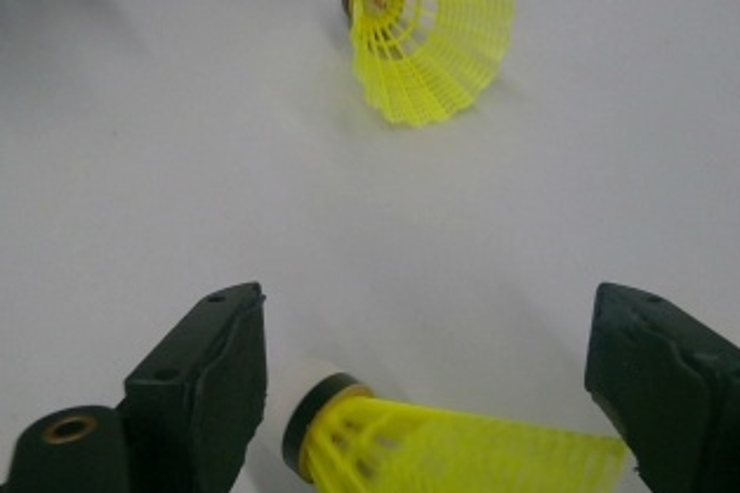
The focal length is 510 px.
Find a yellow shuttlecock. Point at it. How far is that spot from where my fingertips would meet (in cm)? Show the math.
Where the fingertips would meet: at (426, 312), depth ≈ 11.2 cm
Yellow shuttlecock: at (430, 43), depth ≈ 20.8 cm
Ahead = object depth - fingertip depth = 20.8 - 11.2 = 9.6 cm
Right of the fingertips ≈ 0.9 cm
Down from the fingertips ≈ -10.4 cm
Straight-line distance = √(ahead² + right² + down²) = √(9.6² + 0.9² + (-10.4)²) = 14.2 cm
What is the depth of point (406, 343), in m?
0.158
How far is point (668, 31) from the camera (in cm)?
25.5
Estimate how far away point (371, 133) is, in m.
0.203
